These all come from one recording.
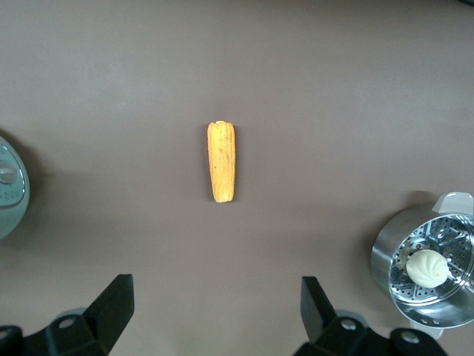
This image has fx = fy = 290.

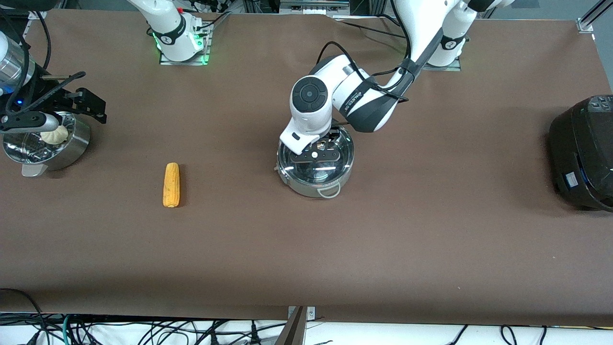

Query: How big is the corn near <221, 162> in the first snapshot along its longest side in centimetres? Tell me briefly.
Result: That's around 15.3 cm.
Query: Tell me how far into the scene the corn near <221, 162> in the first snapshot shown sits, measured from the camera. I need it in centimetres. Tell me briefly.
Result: 53.3 cm from the camera.
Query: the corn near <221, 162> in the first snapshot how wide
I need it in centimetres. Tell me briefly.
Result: It measures about 5.2 cm.
